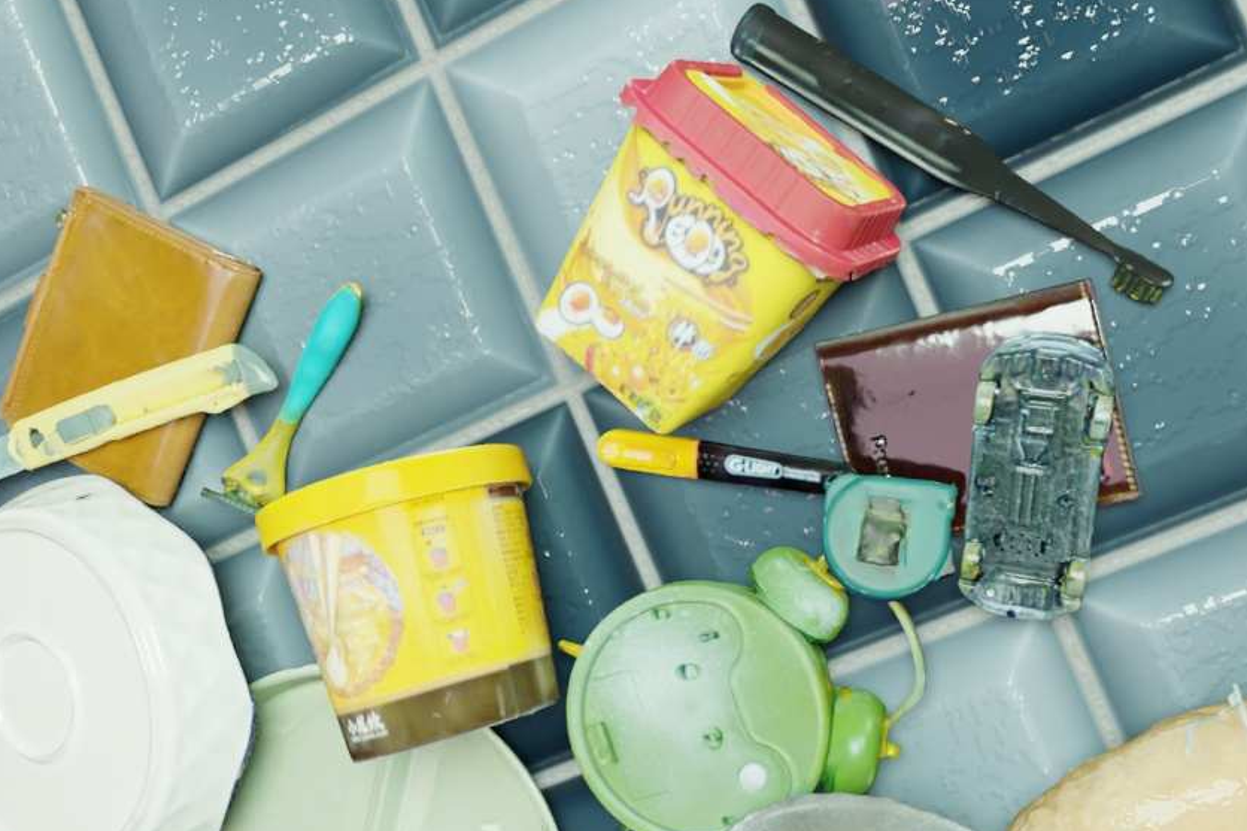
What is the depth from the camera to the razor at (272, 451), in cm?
66.1
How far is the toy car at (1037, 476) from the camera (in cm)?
55.9
